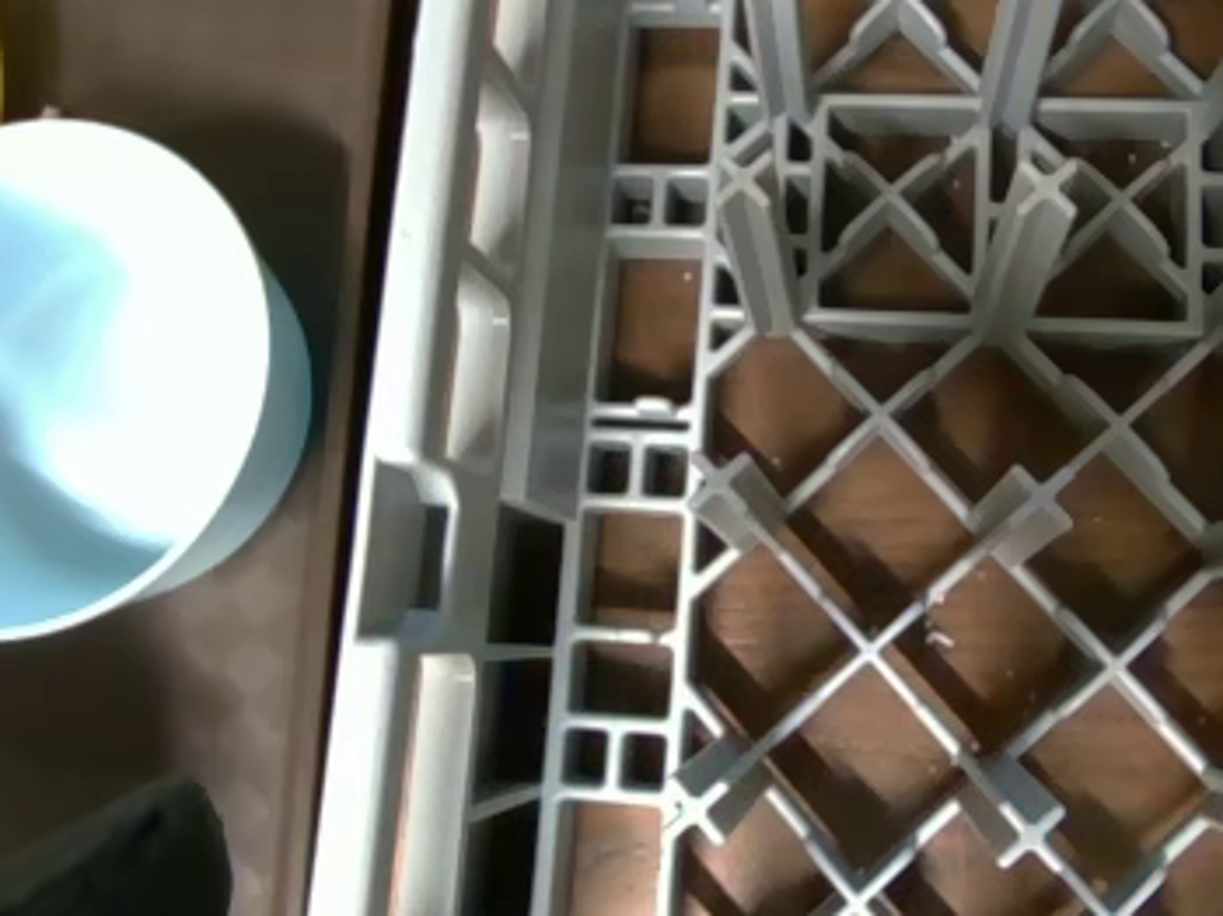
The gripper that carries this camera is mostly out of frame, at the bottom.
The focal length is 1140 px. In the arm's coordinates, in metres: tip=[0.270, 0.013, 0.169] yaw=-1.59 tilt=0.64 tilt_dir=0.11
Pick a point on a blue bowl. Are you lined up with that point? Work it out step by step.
Blue bowl: at (47, 403)
Spot straight below the gripper: (835, 754)
Gap right in the picture ~ -0.208 m
Gap up in the picture ~ 0.086 m
Picture right, in the arm's axes = (cos(yaw), sin(yaw)) = (cos(-1.59), sin(-1.59)) = (-0.019, -1.000)
Picture up, in the arm's axes = (-sin(yaw), cos(yaw)) = (1.000, -0.019)
Move = gap right * picture right + gap up * picture up = -0.208 * (-0.019, -1.000) + 0.086 * (1.000, -0.019) = (0.090, 0.206) m
Target = tip + move = (0.270, 0.013) + (0.090, 0.206) = (0.360, 0.219) m
Length of the move = sqrt(0.090**2 + 0.206**2) = 0.225 m
Lined up (within 0.02 m)? 0.225 >= 0.02, so no
